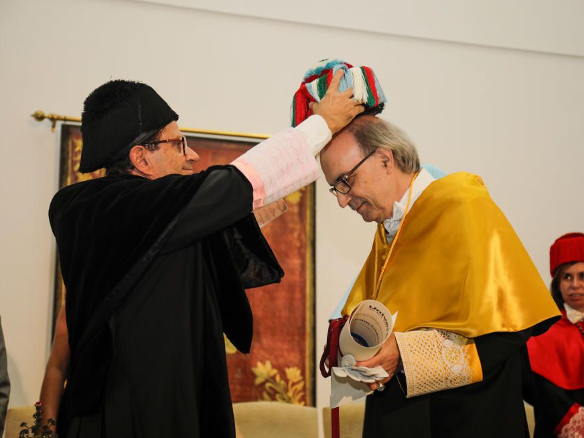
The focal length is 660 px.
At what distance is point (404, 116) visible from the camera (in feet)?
17.5

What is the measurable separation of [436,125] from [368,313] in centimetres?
357

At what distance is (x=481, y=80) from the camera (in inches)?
219

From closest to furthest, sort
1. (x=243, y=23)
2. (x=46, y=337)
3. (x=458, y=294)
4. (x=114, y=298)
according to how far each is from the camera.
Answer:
(x=114, y=298)
(x=458, y=294)
(x=46, y=337)
(x=243, y=23)

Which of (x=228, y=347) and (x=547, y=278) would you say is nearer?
(x=228, y=347)

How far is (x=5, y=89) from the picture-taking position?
4.53 m

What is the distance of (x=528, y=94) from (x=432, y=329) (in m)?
3.99

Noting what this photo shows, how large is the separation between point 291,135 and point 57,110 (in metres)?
3.09

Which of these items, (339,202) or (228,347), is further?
(228,347)

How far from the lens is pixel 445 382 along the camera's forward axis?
2184mm

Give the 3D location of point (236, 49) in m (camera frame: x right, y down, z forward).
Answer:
(-0.42, -1.28, 5.01)

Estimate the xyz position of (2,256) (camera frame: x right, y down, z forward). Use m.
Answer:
(-1.87, 0.24, 4.33)

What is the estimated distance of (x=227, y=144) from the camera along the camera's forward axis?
189 inches

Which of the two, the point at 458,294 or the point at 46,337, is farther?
the point at 46,337

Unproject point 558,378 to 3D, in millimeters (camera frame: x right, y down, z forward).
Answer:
(1694, 1012, 4178)

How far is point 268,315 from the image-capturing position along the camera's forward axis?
15.3 feet

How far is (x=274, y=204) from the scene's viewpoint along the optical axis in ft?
8.34

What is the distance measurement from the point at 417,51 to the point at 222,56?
1641 mm

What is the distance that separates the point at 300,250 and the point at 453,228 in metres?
2.47

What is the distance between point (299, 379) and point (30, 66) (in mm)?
2843

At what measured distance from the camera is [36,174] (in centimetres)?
448

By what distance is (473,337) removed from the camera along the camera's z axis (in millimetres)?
2204

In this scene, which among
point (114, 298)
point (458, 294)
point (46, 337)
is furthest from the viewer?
point (46, 337)
